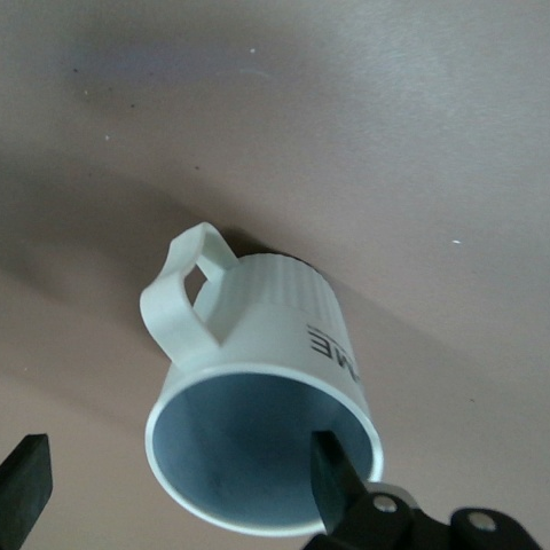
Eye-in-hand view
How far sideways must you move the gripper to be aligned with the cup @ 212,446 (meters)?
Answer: Right by 0.011 meters
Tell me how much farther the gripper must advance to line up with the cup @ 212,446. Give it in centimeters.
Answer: Roughly 2.3 centimeters
